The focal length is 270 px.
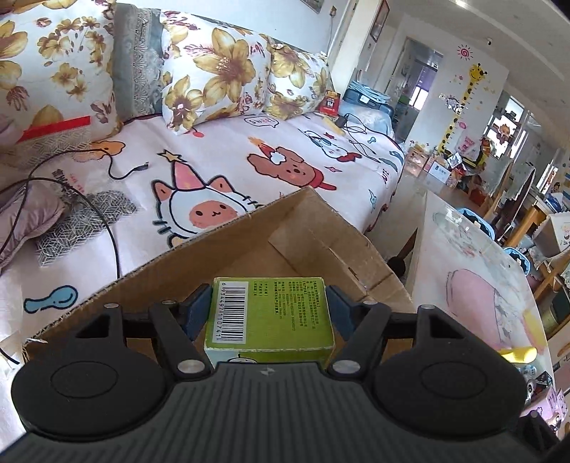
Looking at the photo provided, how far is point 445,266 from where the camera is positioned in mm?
428

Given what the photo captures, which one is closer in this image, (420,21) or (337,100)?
(337,100)

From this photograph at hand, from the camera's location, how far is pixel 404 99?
3856 millimetres

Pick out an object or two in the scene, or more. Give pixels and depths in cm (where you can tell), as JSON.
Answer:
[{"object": "glass-topped table", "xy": [477, 271]}, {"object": "open cardboard box", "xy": [320, 232], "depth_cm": 28.3}, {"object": "green carton", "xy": [270, 312], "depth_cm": 11.7}, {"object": "cartoon-print cover", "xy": [221, 167], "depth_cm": 59.2}]

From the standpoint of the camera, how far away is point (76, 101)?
0.37m

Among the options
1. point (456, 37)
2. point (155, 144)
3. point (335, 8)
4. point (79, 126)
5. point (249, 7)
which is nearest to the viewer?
point (79, 126)

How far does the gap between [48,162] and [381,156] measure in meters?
1.31

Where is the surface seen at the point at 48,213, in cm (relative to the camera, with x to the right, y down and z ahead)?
(-29.9, -1.8, 26.4)

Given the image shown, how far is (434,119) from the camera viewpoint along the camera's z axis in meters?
2.93

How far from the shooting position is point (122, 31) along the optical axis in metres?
0.46

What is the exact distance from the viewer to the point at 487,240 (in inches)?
25.85

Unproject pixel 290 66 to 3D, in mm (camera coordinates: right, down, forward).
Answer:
(81, -652, 945)

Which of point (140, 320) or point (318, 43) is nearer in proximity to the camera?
point (140, 320)

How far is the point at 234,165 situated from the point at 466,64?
383.7 cm

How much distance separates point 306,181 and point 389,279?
0.48 metres

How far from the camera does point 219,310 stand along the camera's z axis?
11.9 cm

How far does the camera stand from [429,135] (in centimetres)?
306.2

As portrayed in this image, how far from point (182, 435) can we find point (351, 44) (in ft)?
9.32
